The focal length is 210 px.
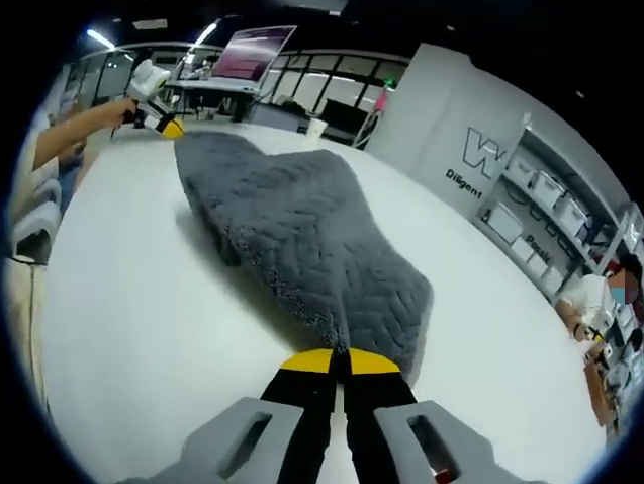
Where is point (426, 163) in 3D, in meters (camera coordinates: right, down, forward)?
(1.292, -1.002, 2.339)

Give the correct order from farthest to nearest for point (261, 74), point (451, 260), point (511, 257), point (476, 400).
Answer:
point (511, 257)
point (261, 74)
point (451, 260)
point (476, 400)

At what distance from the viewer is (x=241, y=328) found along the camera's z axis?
0.382 ft

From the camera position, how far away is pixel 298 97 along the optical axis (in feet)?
14.047

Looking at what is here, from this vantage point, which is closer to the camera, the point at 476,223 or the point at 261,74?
the point at 261,74

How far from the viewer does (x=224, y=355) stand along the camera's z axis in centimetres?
9.8

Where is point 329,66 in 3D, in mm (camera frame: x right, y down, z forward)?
(88, -3882, 3546)

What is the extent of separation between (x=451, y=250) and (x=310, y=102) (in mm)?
4888

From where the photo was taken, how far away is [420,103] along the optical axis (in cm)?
209.7

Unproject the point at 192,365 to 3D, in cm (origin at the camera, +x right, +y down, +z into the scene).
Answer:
(-7.0, 6.4, 8.5)

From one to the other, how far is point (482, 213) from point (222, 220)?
98.14 inches

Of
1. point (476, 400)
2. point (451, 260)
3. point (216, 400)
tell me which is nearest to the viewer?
point (216, 400)

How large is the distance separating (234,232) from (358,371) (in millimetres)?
118

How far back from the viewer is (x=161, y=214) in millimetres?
163

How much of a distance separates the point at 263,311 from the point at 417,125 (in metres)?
2.865

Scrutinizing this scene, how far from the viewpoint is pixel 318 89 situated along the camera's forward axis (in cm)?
387.2

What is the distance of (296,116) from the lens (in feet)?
6.718

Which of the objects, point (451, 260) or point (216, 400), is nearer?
point (216, 400)

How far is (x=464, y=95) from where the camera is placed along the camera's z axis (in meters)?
1.735

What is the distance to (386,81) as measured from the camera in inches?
113.49

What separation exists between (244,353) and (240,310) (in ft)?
0.101

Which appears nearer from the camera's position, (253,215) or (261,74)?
(253,215)

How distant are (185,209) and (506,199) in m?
2.770
